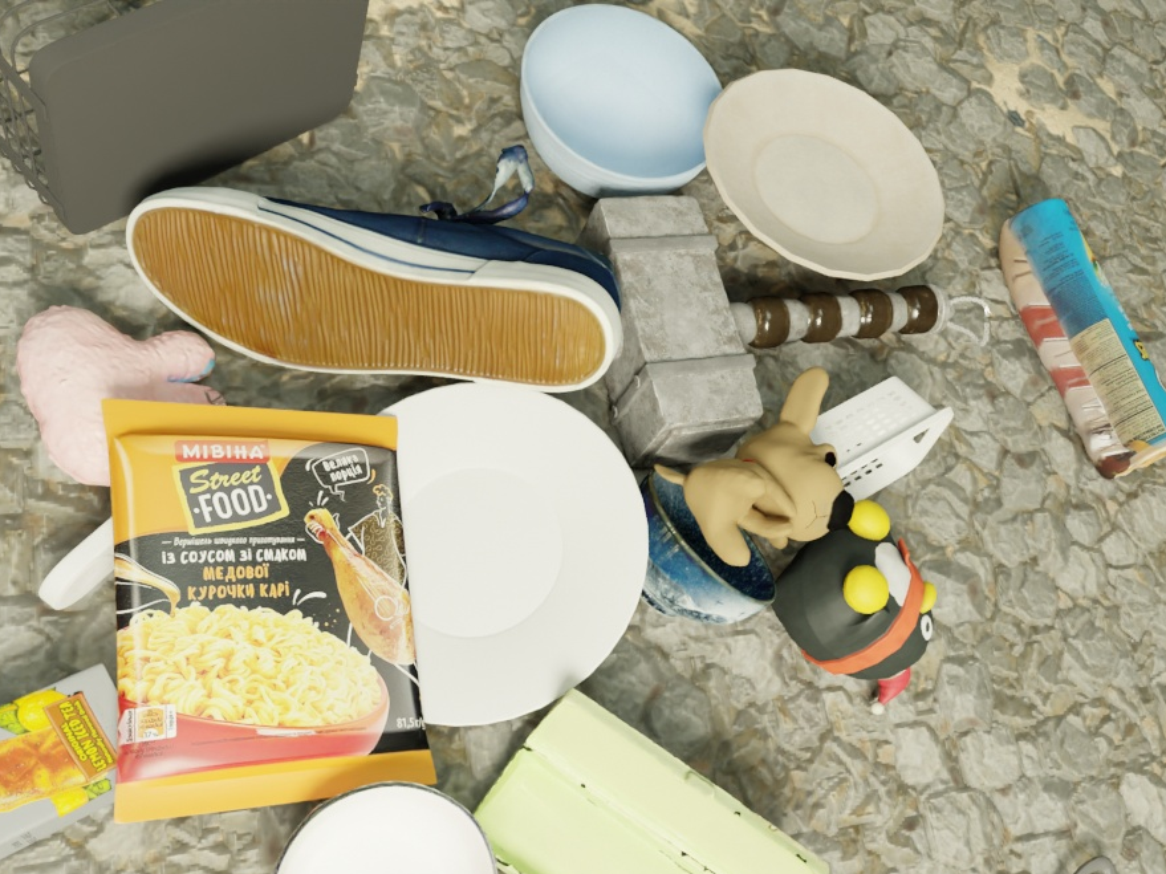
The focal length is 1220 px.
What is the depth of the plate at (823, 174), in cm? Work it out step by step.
Endpoints: (710, 174), (938, 174)
Actual size ~ 16.5 cm
Apparent size = 938 - 710 = 228 px
Depth = focal length * actual size / apparent size = 1220 * 16.5 / 228 = 88.3 cm
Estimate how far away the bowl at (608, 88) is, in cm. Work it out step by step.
Endpoints: (519, 88), (721, 88)
Actual size ~ 14.6 cm
Apparent size = 721 - 519 = 202 px
Depth = focal length * actual size / apparent size = 1220 * 14.6 / 202 = 88.2 cm
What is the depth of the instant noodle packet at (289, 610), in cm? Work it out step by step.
Endpoints: (258, 407), (258, 808)
Actual size ~ 21.7 cm
Apparent size = 808 - 407 = 401 px
Depth = focal length * actual size / apparent size = 1220 * 21.7 / 401 = 66.0 cm
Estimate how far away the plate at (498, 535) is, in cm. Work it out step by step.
Endpoints: (492, 383), (492, 725)
Actual size ~ 20.4 cm
Apparent size = 725 - 383 = 342 px
Depth = focal length * actual size / apparent size = 1220 * 20.4 / 342 = 72.8 cm
